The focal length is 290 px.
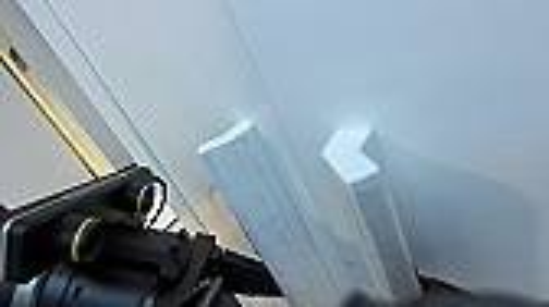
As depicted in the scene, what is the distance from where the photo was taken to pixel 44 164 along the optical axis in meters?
1.789

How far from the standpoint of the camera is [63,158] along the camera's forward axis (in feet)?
6.071
